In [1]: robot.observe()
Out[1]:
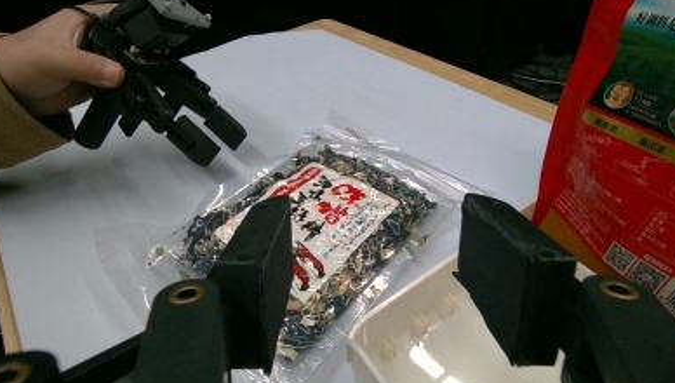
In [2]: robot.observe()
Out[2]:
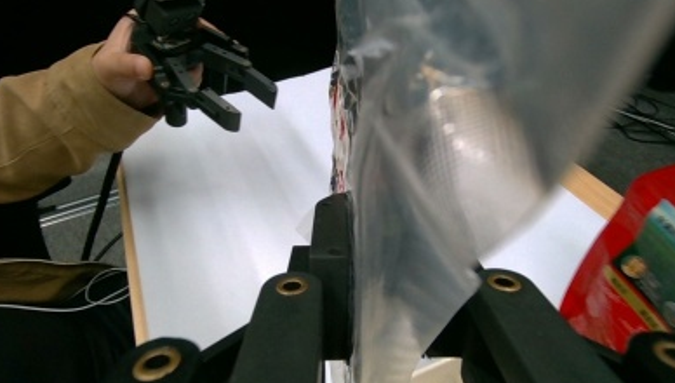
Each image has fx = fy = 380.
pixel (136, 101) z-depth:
0.41 m
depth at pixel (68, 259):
1.22 m
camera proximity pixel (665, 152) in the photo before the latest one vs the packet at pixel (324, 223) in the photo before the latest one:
Pixel (665, 152) in the photo before the latest one
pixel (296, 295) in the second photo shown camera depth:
0.07 m
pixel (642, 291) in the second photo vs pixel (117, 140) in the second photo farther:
Pixel (117, 140) in the second photo
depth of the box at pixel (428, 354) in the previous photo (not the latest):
0.23 m
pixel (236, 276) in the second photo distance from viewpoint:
0.40 m
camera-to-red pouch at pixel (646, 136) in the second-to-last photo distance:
0.19 m
